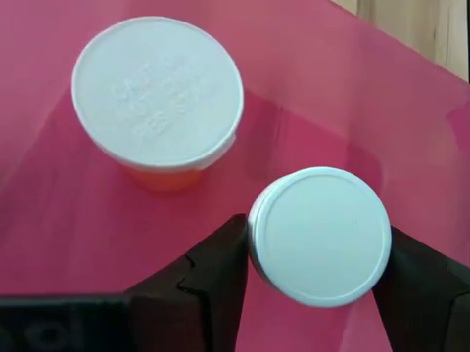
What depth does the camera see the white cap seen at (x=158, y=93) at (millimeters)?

87 mm

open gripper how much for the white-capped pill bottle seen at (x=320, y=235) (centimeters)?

3.6 cm

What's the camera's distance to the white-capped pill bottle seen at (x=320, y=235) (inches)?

3.1 in

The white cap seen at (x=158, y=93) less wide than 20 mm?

Nope

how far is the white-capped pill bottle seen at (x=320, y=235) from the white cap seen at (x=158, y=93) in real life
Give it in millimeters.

58 mm

